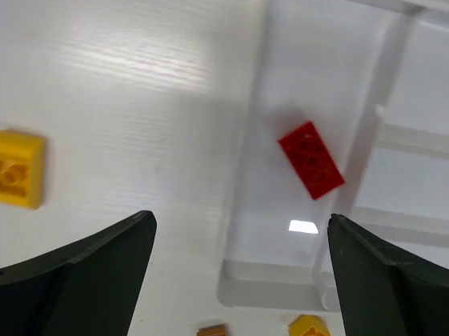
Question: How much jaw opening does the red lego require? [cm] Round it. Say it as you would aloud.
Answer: three centimetres

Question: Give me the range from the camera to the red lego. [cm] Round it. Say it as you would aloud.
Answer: twenty-five centimetres

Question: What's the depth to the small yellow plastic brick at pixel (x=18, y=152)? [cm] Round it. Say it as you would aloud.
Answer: twenty-four centimetres

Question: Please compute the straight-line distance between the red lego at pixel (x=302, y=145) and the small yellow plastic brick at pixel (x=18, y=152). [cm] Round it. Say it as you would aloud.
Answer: twenty-two centimetres

